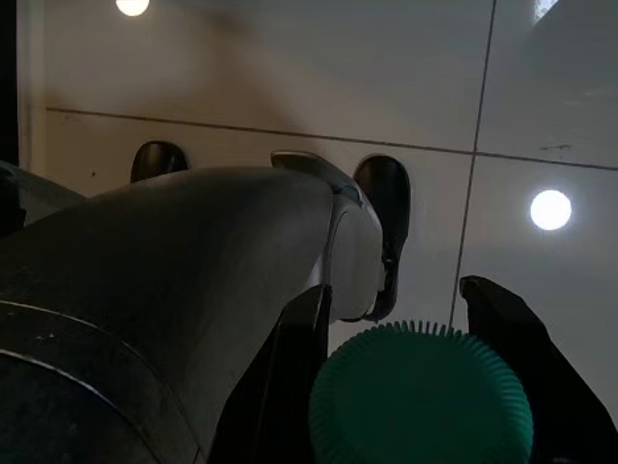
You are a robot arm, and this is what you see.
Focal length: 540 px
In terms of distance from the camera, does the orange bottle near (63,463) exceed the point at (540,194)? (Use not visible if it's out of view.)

not visible

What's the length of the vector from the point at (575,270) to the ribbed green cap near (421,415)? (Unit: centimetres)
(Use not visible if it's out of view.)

57.1cm

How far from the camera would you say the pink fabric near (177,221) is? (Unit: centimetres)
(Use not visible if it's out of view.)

not visible

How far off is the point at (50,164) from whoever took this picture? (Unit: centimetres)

71.2cm

